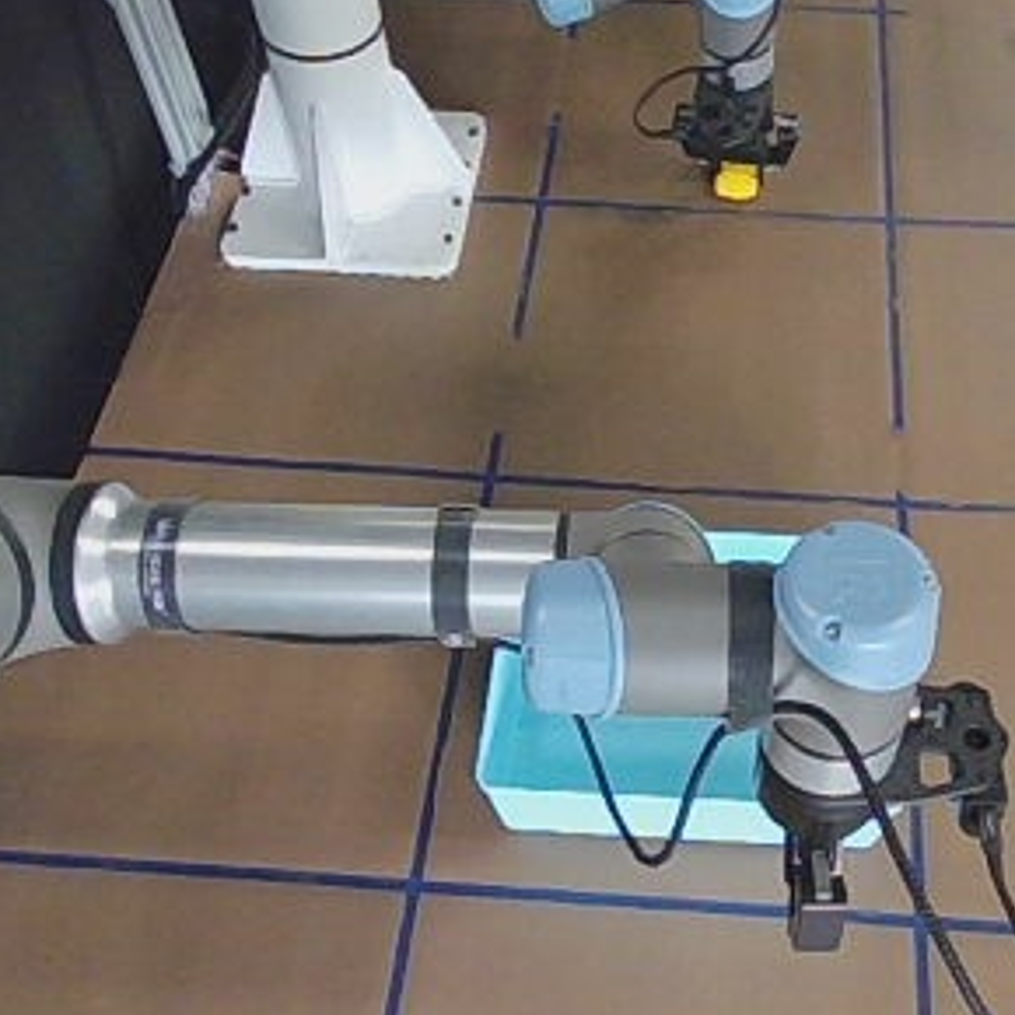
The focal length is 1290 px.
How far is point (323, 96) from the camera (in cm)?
131.6
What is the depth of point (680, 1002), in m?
0.976
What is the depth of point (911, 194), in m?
1.492
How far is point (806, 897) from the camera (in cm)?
72.0
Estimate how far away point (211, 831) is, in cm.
105.1
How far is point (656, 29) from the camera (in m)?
1.669
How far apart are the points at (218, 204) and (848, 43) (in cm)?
80.6
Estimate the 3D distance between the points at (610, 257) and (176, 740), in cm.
68.7
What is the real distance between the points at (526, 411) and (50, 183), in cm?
56.0
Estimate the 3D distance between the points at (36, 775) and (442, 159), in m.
0.772
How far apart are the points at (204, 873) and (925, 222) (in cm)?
101.0
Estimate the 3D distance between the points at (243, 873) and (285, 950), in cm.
7.4
